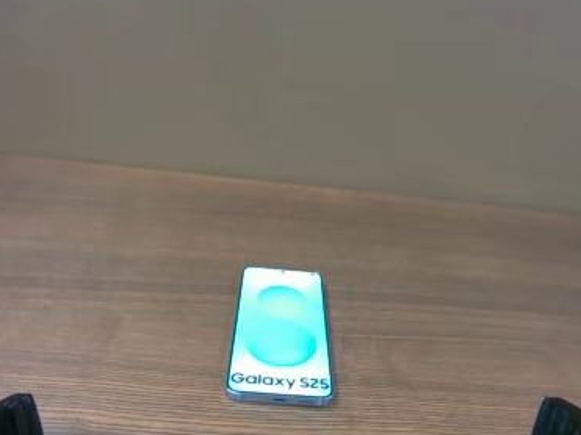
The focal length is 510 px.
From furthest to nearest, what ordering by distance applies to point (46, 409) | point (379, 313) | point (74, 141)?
point (74, 141) > point (379, 313) > point (46, 409)

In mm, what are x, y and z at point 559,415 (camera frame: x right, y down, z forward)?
(47, 34, 85)

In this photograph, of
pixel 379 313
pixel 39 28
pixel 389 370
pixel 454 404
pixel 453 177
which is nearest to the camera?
pixel 454 404

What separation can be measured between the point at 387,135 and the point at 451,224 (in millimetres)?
129

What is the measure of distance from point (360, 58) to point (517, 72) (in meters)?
0.180

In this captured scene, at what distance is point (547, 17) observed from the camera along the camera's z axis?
0.550 meters

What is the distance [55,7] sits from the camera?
527mm

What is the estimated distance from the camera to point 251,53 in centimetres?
55.7

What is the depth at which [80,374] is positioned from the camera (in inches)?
12.31

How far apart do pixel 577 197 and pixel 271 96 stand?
0.416 metres

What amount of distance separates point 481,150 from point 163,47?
0.387 metres

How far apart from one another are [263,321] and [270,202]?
215 millimetres

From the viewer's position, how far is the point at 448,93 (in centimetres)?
58.5

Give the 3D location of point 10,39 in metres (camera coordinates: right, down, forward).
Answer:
(-0.293, -0.186, 0.541)

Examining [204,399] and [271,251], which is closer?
[204,399]

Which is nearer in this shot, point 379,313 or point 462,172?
point 379,313

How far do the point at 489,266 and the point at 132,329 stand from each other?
1.130ft

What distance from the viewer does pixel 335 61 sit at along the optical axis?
564 mm

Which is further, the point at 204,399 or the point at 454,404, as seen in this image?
the point at 454,404

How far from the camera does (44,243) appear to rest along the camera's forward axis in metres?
0.440

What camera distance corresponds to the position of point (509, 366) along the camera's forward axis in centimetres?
37.2

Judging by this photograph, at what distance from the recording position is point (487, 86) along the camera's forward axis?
0.583 metres

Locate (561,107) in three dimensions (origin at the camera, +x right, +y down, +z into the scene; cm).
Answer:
(31.9, -13.0, 59.7)
